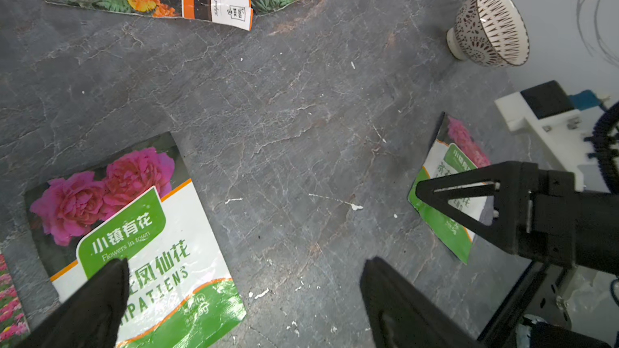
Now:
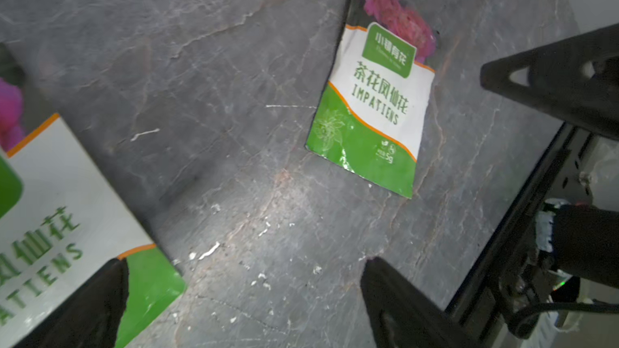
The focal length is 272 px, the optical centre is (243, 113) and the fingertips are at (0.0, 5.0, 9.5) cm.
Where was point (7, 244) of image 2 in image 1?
[152, 257]
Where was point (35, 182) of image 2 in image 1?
[172, 220]
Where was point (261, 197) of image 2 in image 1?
[299, 261]
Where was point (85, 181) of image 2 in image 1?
[198, 225]
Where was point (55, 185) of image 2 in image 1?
[181, 224]
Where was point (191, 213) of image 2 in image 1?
[253, 262]
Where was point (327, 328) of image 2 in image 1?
out of view
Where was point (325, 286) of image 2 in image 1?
[339, 345]
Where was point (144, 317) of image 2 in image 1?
[216, 333]
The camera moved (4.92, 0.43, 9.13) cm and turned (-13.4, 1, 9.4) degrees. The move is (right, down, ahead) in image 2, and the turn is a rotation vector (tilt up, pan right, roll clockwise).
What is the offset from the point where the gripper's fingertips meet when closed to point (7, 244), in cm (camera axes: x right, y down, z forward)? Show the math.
Same point in image 1: (152, 257)
Lens distortion: small
Corrected for the turn = (152, 257) rotated by (13.4, -1, -9.4) degrees = (173, 196)
Parallax in x = 173 - 7 = 166 px
Pixels from centre = 173 - 243 = -70 px
Depth = (focal length * move right - pixels from centre * move ahead) / parallax = (272 * 4.92 - (-70) * 9.13) / 166 = (1338.24 - (-639.1)) / 166 = 1977.34 / 166 = 11.9 cm
Right of the camera: about -10.4 cm
Down from the camera: about 5.4 cm
Offset = (right, down, depth) - fingertips = (-10.4, 5.4, 11.9) - (0.0, 5.0, 9.5) = (-10.4, 0.4, 2.4) cm
Between the fingers? no
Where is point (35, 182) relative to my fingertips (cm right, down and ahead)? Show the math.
Same point in image 1: (172, 220)
Lens distortion: small
Corrected for the turn = (172, 220) rotated by (13.4, -1, -9.4) degrees = (184, 162)
Parallax in x = 184 - 35 = 149 px
Pixels from centre = 184 - 243 = -59 px
Depth = (focal length * move right - pixels from centre * move ahead) / parallax = (272 * 4.92 - (-59) * 9.13) / 149 = (1338.24 - (-538.67)) / 149 = 1876.91 / 149 = 12.6 cm
Right of the camera: about -9.7 cm
Down from the camera: about 3.0 cm
Offset = (right, down, depth) - fingertips = (-9.7, 3.0, 12.6) - (0.0, 5.0, 9.5) = (-9.7, -2.0, 3.1) cm
Between the fingers? no
